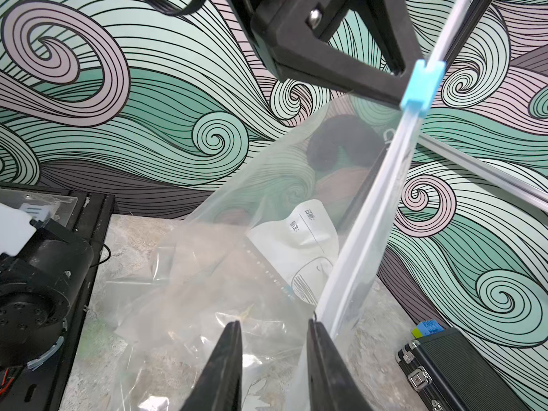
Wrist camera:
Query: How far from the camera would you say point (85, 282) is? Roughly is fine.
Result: 37 cm or so.
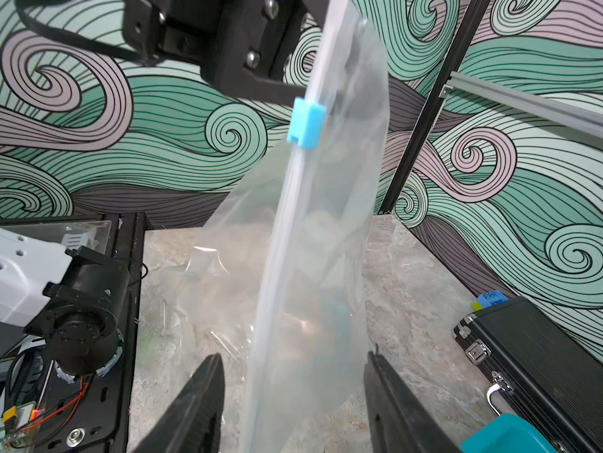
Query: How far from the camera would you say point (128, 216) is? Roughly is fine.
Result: 56 cm or so.
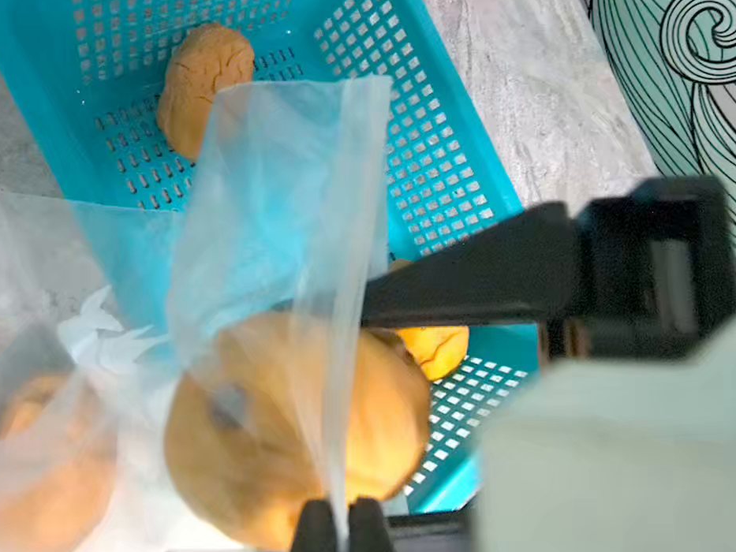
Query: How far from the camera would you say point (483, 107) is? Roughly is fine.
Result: 53 cm or so.
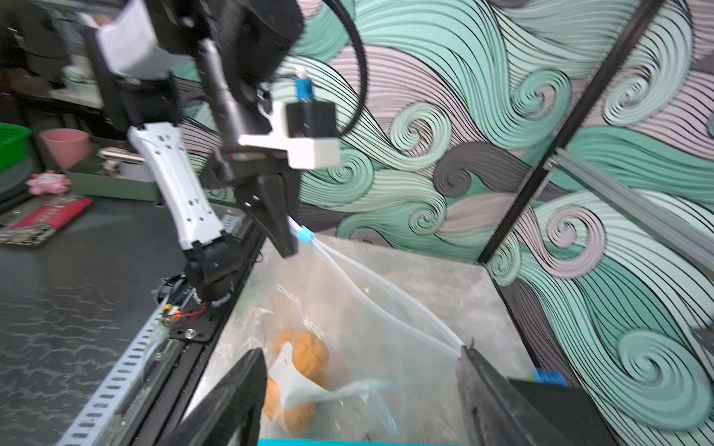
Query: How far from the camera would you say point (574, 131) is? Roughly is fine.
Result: 66 cm or so.
